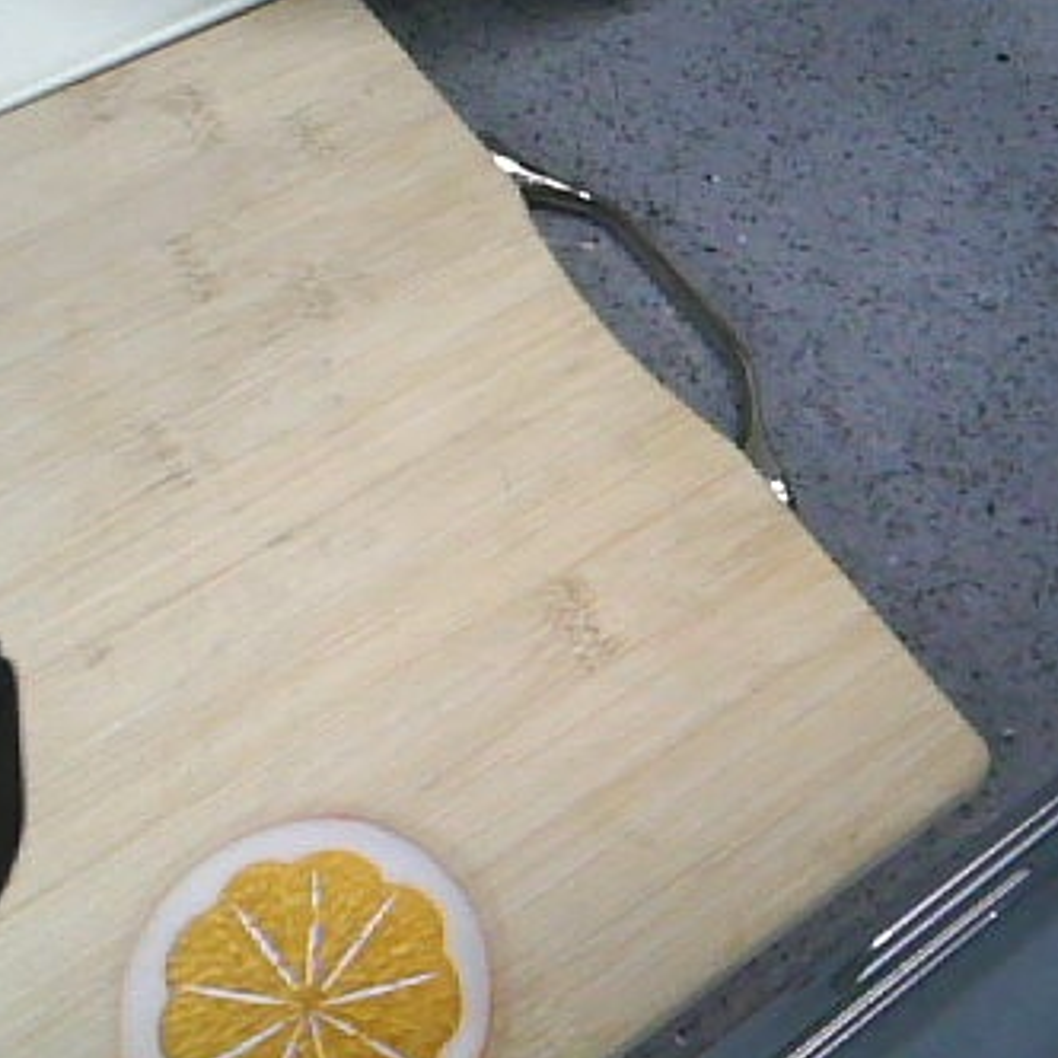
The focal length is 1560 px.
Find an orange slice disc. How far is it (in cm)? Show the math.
Location: (304, 986)
Edge pixels: (122, 1007), (489, 1007)
Span in pixels = 489 − 122 = 367 px
Physical span ≈ 5.8 cm
Depth = focal length × physical span ÷ span in pixels = 1560 × 5.8 ÷ 367 = 24.7 cm
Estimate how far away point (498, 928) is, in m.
0.259
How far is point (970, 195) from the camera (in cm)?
37.0
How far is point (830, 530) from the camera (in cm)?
31.9
